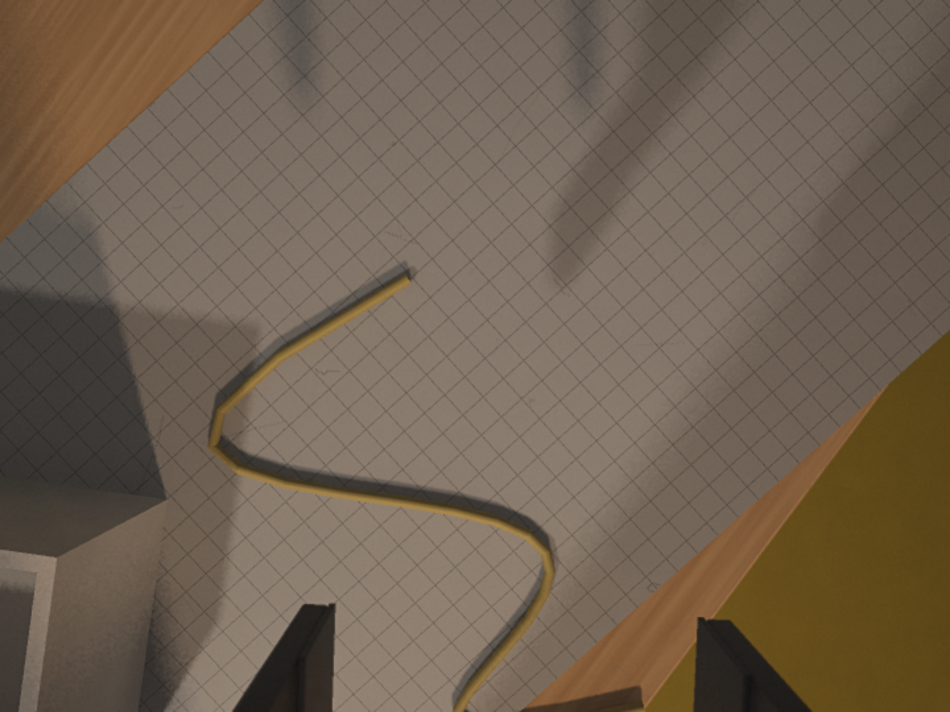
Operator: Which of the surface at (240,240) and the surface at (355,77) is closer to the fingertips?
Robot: the surface at (240,240)
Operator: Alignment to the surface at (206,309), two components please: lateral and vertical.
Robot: left by 103 millimeters, up by 79 millimeters
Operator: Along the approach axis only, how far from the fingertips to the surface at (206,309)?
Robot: 96 millimeters
